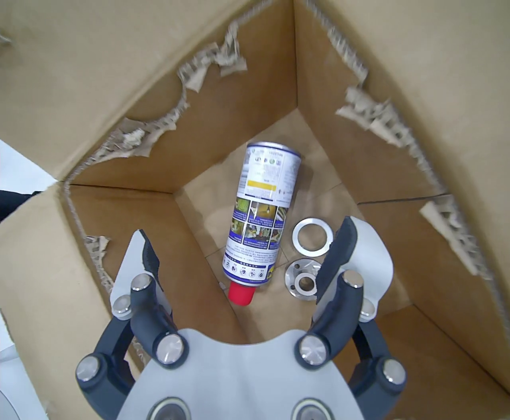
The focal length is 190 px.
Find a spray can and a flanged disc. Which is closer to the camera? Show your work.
Spray can: at (260, 215), depth ≈ 21.2 cm
Flanged disc: at (293, 278), depth ≈ 25.9 cm
Comparison: 21.2 < 25.9
Closer to the camera: spray can
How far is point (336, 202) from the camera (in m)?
0.250
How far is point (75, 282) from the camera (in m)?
0.153
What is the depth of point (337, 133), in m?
0.175
